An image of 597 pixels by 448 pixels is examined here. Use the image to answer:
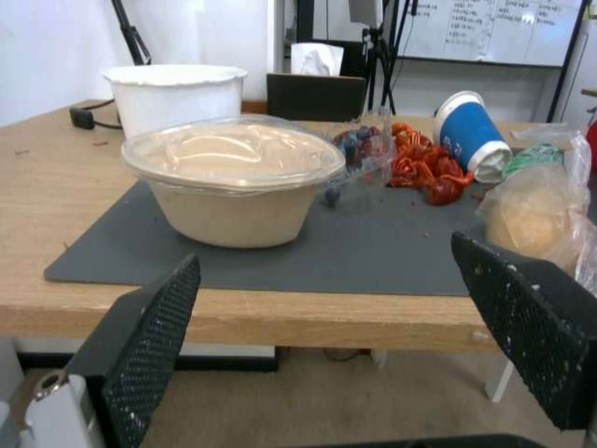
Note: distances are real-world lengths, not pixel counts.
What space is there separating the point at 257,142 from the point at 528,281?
0.300 meters

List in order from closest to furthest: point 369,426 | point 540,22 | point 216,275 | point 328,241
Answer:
point 216,275 < point 328,241 < point 369,426 < point 540,22

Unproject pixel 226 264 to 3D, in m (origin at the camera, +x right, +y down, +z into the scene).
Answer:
(-0.066, 0.025, 0.276)

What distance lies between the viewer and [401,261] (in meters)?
0.290

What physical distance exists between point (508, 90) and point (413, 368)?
7.862 feet

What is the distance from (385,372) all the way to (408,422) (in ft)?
0.560

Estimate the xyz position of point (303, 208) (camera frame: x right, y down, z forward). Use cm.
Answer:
(0.5, -1.3, 27.4)

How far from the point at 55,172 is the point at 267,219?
36.2 centimetres

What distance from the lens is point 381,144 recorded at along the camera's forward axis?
0.426 metres

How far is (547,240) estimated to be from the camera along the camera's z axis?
0.879 feet

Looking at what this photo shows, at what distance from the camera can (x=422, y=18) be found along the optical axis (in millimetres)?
2274

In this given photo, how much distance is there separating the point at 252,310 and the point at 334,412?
930 millimetres

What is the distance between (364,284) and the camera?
263mm

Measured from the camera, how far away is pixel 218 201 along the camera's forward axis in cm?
24.8

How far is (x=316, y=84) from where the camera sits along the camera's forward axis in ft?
2.287

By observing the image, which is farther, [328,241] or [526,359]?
[328,241]

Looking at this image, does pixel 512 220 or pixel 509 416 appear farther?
pixel 509 416

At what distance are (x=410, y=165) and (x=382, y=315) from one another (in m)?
0.236

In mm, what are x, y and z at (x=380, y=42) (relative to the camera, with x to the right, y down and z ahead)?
(514, -862, 1868)

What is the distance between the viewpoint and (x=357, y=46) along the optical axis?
7.703 ft

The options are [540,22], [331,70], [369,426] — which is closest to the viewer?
[331,70]

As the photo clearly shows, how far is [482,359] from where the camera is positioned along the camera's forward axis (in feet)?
4.129

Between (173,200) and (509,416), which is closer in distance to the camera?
(173,200)
